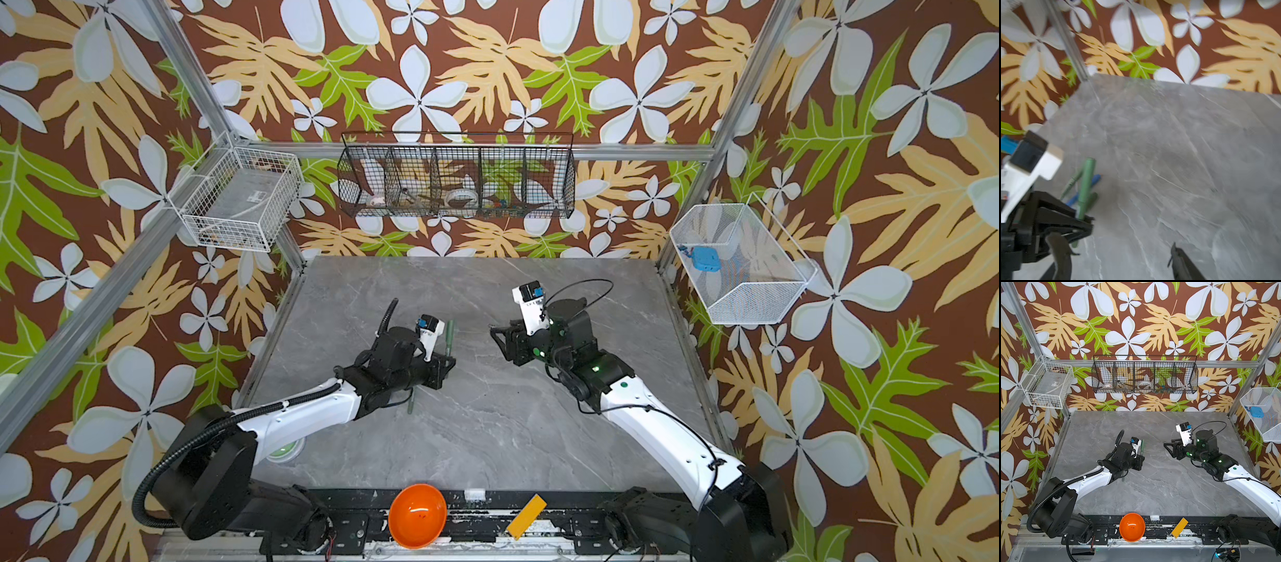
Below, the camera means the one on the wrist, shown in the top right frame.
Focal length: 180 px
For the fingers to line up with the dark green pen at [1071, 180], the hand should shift 119 mm left.
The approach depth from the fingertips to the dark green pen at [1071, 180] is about 322 mm.
